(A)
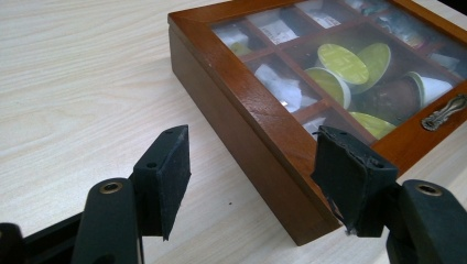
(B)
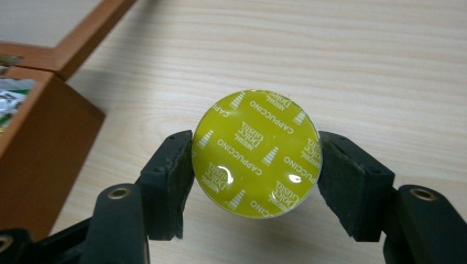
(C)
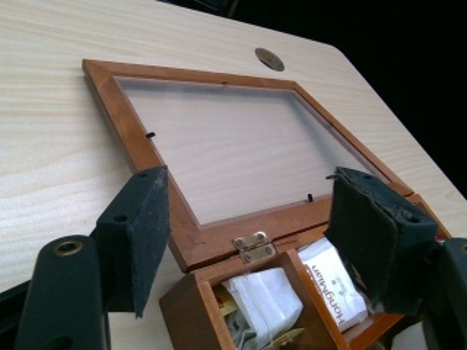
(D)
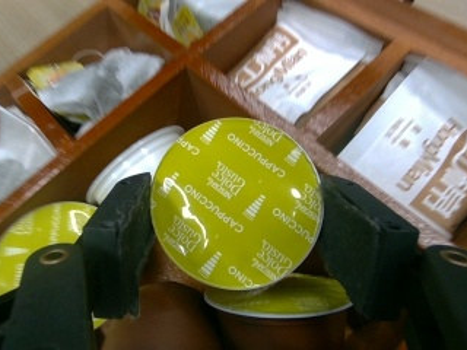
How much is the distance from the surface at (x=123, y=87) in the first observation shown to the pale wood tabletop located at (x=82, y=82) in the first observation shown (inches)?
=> Straight line: 1.5 in.
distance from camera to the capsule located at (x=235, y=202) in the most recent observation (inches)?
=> Looks like 3.4 in.
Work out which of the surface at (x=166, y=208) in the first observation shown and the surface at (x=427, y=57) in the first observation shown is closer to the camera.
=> It's the surface at (x=166, y=208) in the first observation shown.
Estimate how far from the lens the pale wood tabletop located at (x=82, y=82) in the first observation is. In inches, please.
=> Looks like 8.5 in.
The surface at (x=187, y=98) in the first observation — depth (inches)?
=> That's 8.7 in.
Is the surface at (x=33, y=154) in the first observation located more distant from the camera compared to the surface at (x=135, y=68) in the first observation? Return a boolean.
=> False
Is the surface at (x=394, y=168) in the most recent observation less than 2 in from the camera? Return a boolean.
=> False
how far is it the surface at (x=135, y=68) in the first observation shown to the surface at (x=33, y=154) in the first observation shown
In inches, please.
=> I get 4.4 in.
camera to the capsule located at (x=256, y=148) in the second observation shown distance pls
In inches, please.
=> The capsule located at (x=256, y=148) in the second observation shown sits about 3.4 in away.
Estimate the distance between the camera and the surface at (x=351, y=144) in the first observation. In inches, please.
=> Maybe 3.2 in.
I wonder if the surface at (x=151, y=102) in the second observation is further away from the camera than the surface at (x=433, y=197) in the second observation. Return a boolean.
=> True
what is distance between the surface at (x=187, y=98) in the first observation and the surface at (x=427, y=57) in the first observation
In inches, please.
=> I'd say 8.9 in.
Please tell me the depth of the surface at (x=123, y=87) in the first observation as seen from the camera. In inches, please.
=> About 8.6 in.
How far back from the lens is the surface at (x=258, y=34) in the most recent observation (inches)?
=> Estimated at 6.1 in.
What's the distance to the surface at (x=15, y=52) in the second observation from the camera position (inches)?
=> I'd say 5.8 in.
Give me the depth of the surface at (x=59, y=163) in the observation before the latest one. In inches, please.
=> The surface at (x=59, y=163) in the observation before the latest one sits about 7.9 in away.
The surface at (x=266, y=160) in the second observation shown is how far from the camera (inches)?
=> Looks like 3.4 in.
